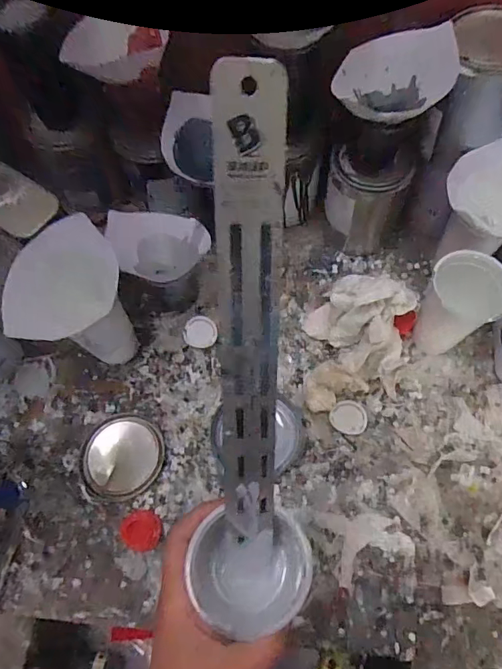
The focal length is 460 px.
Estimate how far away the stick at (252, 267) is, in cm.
24.9
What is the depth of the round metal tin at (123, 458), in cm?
54.7
